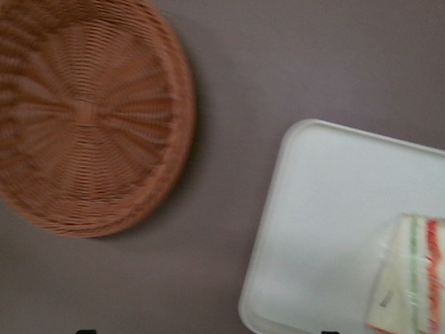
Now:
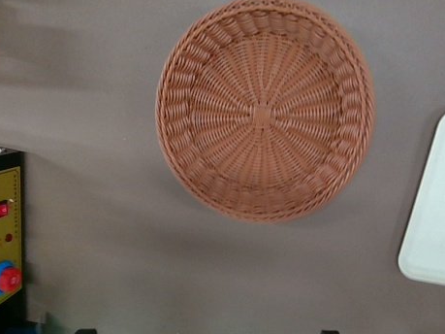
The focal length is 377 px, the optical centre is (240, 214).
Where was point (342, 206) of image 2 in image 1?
[178, 230]
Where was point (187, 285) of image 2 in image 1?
[8, 307]
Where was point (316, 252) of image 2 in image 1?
[149, 285]
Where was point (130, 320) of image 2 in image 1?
out of view
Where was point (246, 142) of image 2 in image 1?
[72, 141]
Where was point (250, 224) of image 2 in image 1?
[78, 241]
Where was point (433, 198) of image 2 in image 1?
[283, 232]
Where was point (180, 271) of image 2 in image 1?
[2, 288]
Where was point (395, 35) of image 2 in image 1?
[238, 34]
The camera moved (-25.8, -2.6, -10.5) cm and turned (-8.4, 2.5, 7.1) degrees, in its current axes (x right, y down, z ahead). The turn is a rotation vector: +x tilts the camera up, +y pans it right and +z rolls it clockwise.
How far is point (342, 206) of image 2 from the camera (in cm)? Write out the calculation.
In image 1: (178, 230)
Lens distortion: small
Corrected for the turn = (178, 230) rotated by (8.4, -2.5, -7.1) degrees = (160, 183)
Disparity in x = 160 - 342 = -182 px
Pixels from centre = 160 - 240 = -80 px
Depth = (focal length * move right - pixels from centre * move ahead) / disparity = (377 * (-25.8) - (-80) * (-10.5)) / (-182) = (-9726.6 - 840) / (-182) = -10566.6 / (-182) = 58.1 cm
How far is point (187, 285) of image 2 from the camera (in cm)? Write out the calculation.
In image 1: (8, 307)
Lens distortion: small
Corrected for the turn = (8, 307) rotated by (8.4, -2.5, -7.1) degrees = (2, 280)
Disparity in x = 2 - 187 = -185 px
Pixels from centre = 2 - 240 = -238 px
Depth = (focal length * move right - pixels from centre * move ahead) / disparity = (377 * (-25.8) - (-238) * (-10.5)) / (-185) = (-9726.6 - 2499) / (-185) = -12225.6 / (-185) = 66.1 cm
